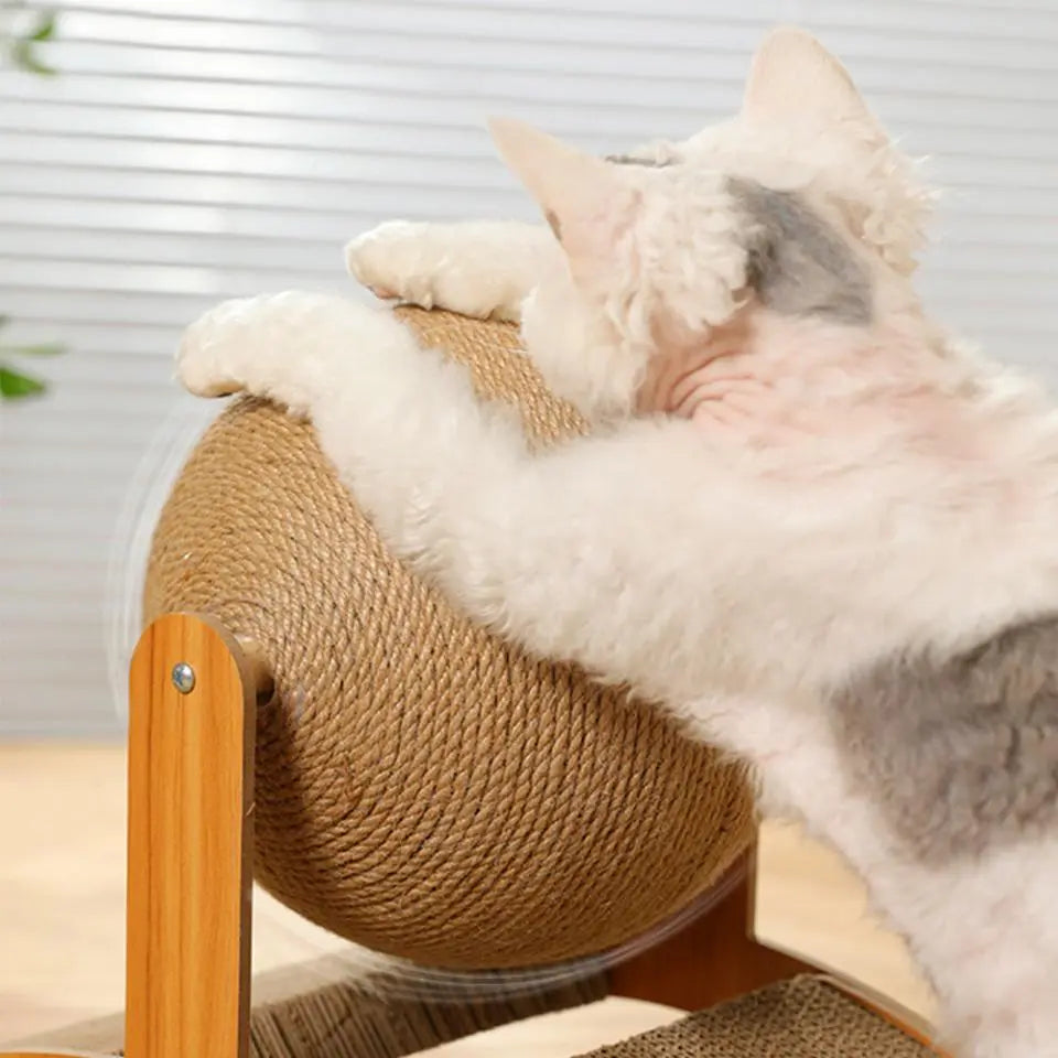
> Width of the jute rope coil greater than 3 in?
Yep
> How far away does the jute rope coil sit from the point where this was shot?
I'd estimate 23.0 in.
